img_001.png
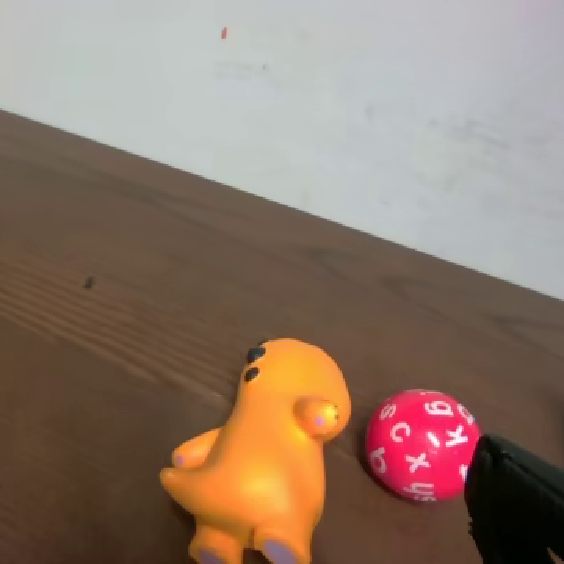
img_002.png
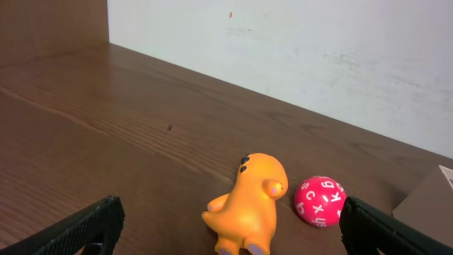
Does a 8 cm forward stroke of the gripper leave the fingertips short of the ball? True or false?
true

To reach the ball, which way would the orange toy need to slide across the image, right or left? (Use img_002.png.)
right

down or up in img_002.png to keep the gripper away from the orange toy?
up

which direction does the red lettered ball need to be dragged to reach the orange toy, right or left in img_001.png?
left

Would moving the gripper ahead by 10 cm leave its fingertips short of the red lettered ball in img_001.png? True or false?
true

